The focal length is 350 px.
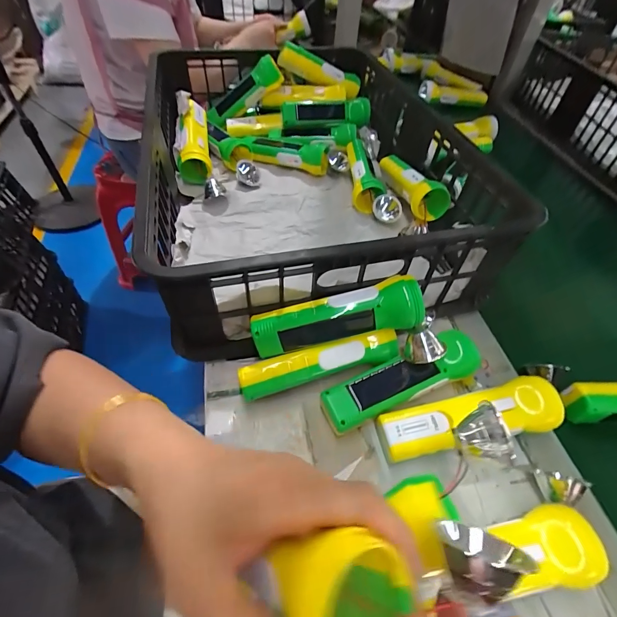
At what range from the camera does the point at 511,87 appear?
91.2 cm

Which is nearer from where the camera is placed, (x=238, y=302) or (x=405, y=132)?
(x=238, y=302)

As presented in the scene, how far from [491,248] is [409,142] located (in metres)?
0.306

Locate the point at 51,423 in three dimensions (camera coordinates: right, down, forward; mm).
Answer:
(-192, 86, 258)

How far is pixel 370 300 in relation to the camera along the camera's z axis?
327mm

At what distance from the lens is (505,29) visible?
1037mm

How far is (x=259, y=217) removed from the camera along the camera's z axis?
52.7cm

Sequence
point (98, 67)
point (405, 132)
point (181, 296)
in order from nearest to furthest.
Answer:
1. point (181, 296)
2. point (405, 132)
3. point (98, 67)

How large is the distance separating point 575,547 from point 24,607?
35.6 centimetres

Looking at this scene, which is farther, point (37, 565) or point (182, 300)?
point (182, 300)

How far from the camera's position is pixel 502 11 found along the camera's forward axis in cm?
100.2

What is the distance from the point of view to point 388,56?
0.993m

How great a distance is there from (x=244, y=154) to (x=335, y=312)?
0.397 m

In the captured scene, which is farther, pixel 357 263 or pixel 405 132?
pixel 405 132

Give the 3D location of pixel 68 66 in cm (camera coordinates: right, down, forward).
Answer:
(-139.4, -140.6, 201.2)

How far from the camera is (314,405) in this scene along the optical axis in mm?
366

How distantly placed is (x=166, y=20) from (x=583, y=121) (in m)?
0.866

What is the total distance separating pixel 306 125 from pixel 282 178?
125 millimetres

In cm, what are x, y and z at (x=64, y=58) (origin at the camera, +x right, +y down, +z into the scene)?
(-138.0, -141.5, 195.8)

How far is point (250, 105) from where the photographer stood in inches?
26.05

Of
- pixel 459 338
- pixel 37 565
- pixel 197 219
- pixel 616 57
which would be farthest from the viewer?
pixel 616 57

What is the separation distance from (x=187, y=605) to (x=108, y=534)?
0.245m

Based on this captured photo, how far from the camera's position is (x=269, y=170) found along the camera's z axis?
2.021ft
